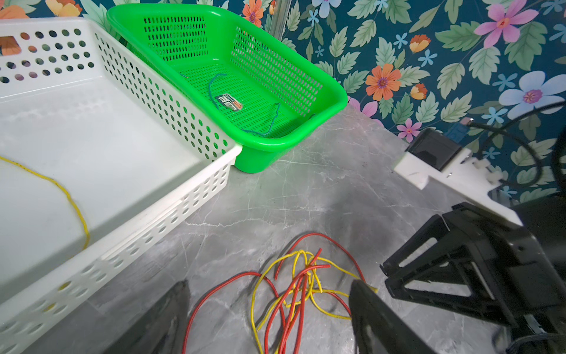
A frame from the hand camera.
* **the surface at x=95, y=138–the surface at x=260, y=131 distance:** 25.4 cm
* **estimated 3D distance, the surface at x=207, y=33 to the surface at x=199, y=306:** 50.7 cm
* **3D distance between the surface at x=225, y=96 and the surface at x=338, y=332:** 42.5 cm
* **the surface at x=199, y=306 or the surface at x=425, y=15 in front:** The surface at x=199, y=306
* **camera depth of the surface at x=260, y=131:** 38.9 cm
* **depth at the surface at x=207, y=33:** 45.2 cm
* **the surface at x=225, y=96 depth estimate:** 42.6 cm
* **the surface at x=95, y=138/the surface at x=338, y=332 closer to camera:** The surface at x=338, y=332
